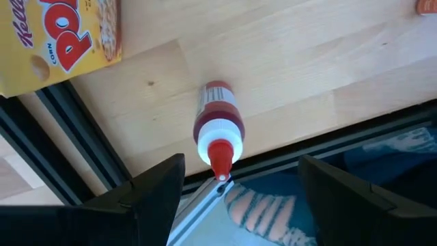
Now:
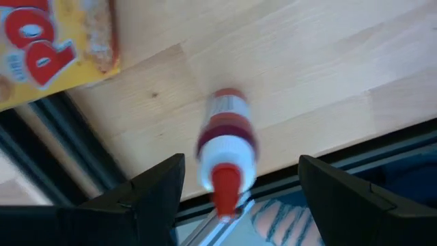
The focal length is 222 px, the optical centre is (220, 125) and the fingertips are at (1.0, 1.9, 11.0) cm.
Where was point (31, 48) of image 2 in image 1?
[61, 37]
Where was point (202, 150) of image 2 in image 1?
[200, 130]
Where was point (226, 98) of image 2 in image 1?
[216, 89]
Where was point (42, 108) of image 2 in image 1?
[47, 95]
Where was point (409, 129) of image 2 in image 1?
[364, 123]
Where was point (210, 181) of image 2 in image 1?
[207, 153]
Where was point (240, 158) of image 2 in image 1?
[233, 136]
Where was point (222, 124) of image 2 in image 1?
[216, 109]
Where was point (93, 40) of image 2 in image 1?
[103, 31]
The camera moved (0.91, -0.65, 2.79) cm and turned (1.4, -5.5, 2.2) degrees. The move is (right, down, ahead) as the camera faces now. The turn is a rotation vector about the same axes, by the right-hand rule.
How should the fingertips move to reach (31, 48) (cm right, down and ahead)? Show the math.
In image 1: (61, 37)
Lens distortion: small
Corrected for the turn = (61, 37) rotated by (-1.4, 5.5, -2.2) degrees = (90, 54)
Shift in x = 90 − 31 = 59 px
Pixels from centre = 90 − 220 = -130 px
Depth = (focal length × move right − pixels from centre × move ahead) / shift = (222 × 0.91 − (-130) × 2.79) / 59 = (202.02 − (-362.7)) / 59 = 564.72 / 59 = 9.6 cm
Right of the camera ≈ -8.3 cm
Down from the camera ≈ -3.4 cm
Offset = (right, down, depth) − fingertips = (-8.3, -3.4, 9.6) − (1.0, 1.9, 11.0) = (-9.3, -5.3, -1.4) cm
Between the fingers? no
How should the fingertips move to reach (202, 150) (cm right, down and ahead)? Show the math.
In image 1: (200, 130)
Lens distortion: small
Corrected for the turn = (200, 130) rotated by (-1.4, 5.5, -2.2) degrees = (222, 136)
Shift in x = 222 − 202 = 20 px
Pixels from centre = 222 − 220 = 2 px
Depth = (focal length × move right − pixels from centre × move ahead) / shift = (222 × 0.91 − 2 × 2.79) / 20 = (202.02 − 5.58) / 20 = 196.44 / 20 = 9.8 cm
Right of the camera = (x − centre x) × depth / focal length = (202 − 220) × 9.8 / 222 = -0.8 cm
Down from the camera = (y − centre y) × depth / focal length = (150 − 125) × 9.8 / 222 = 1.1 cm
Offset = (right, down, depth) − fingertips = (-0.8, 1.1, 9.8) − (1.0, 1.9, 11.0) = (-1.8, -0.8, -1.2) cm
Between the fingers? maybe
